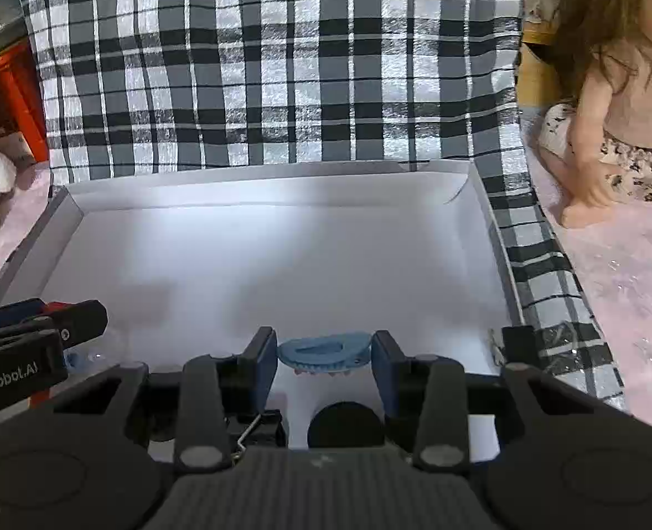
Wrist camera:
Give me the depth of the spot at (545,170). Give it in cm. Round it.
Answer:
28 cm
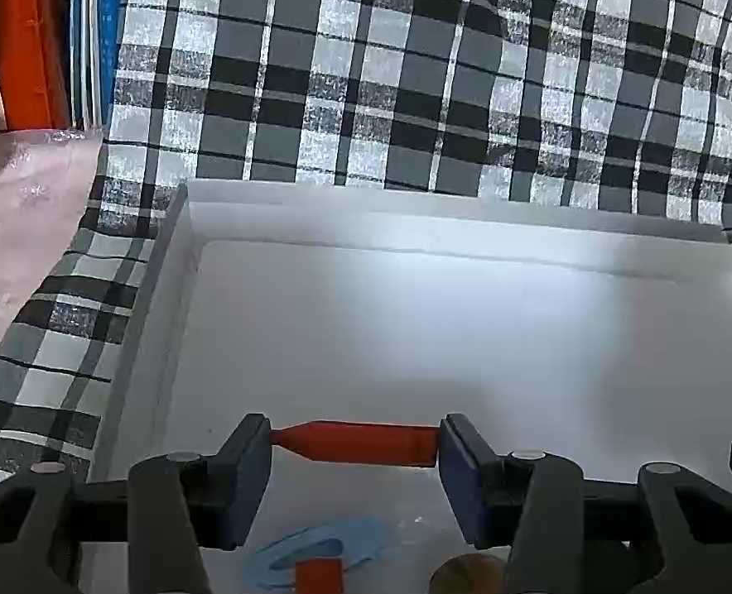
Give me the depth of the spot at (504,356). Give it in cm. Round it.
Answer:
23 cm
